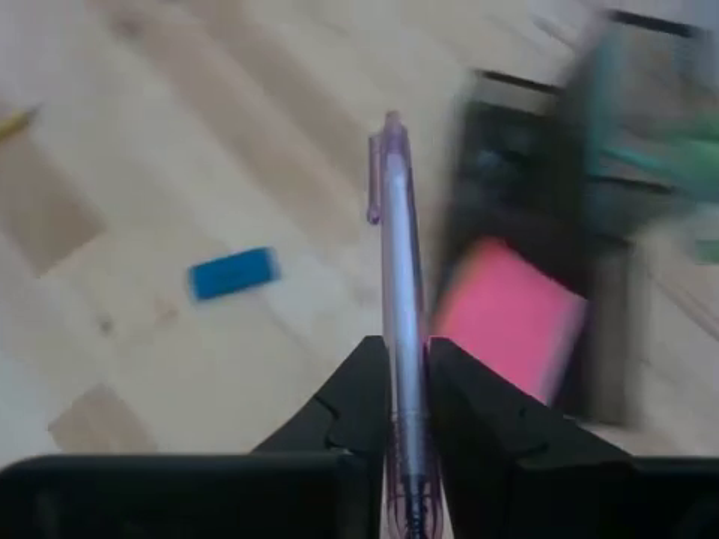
<question>What's the distance from my viewpoint to the point at [643, 144]?
1: 1794 mm
2: 1040 mm
3: 603 mm
4: 349 mm</question>
<answer>4: 349 mm</answer>
<question>In this photo, does the point at [348, 339] lie less than 230 mm from the point the shot was taken from?
1: No
2: Yes</question>
<answer>1: No</answer>
<question>What's the depth of the point at [198, 56] in this frame?
1: 337 mm
2: 178 mm</question>
<answer>1: 337 mm</answer>
